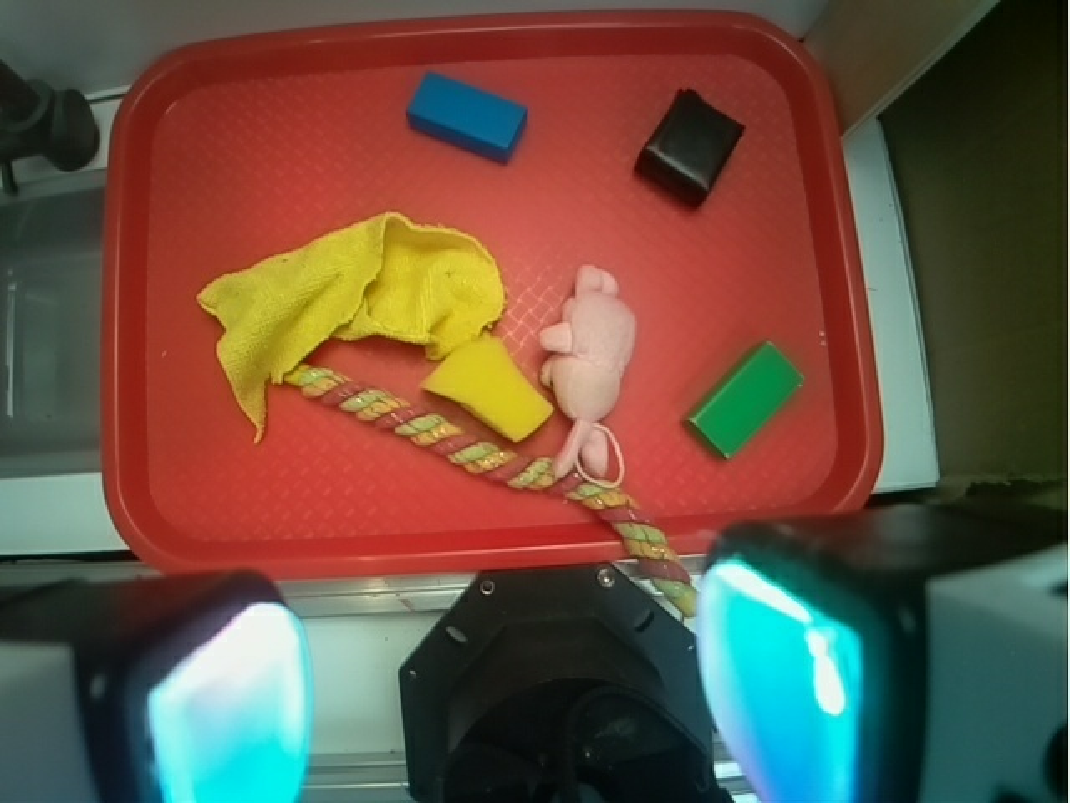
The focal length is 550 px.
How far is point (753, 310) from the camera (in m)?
0.30
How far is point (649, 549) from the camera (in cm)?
26.8
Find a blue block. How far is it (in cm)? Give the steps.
Pixel: (467, 114)
Opposite edges: (414, 96), (518, 136)
Size in the image = √((518 - 414)² + (136 - 96)²) = 111 px
Actual size ≈ 6.1 cm
Depth = focal length × actual size / size in the image = 550 × 6.1 / 111 = 30.2 cm
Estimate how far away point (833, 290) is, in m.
0.29
